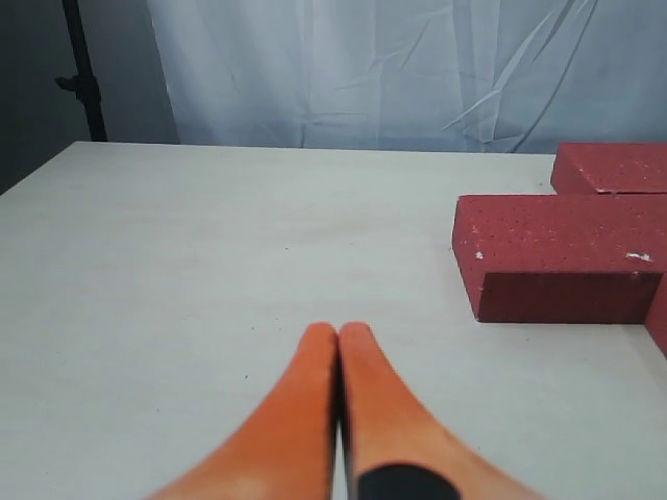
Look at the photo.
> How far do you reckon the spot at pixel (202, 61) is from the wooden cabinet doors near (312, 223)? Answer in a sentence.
The camera can't see the wooden cabinet doors from here.
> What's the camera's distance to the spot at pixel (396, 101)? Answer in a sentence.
Relative to the camera, the spot at pixel (396, 101) sits at a depth of 67.6 cm.
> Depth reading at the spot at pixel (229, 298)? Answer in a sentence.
The spot at pixel (229, 298) has a depth from the camera of 42.3 cm.
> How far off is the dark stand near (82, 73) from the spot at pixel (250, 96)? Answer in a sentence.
The distance of the spot at pixel (250, 96) from the dark stand near (82, 73) is about 24.1 cm.
